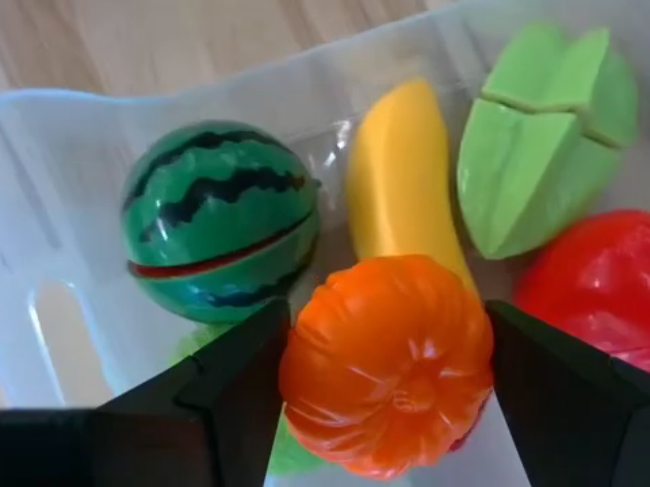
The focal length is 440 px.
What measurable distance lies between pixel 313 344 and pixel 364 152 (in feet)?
0.268

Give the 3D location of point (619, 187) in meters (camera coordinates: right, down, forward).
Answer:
(0.124, -0.024, 0.176)

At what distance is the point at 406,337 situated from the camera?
9.1cm

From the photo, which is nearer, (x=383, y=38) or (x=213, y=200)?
(x=213, y=200)

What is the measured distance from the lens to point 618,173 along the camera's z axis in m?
0.176

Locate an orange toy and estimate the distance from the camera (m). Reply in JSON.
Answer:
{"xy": [387, 364], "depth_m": 0.089}

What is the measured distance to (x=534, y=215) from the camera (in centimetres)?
14.1

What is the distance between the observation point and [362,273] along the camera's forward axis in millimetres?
98

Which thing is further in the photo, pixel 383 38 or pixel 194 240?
pixel 383 38

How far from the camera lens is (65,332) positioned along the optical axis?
0.646 feet

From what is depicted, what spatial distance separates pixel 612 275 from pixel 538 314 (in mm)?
26

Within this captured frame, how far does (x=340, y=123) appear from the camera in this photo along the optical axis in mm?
185

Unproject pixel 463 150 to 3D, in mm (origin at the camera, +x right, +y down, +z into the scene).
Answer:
(48, -32, 149)

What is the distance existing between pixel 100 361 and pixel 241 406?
0.497ft

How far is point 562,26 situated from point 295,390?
183 millimetres

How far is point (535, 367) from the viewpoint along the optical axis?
0.260 ft

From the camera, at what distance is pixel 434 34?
18.2cm

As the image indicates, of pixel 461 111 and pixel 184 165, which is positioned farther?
pixel 461 111
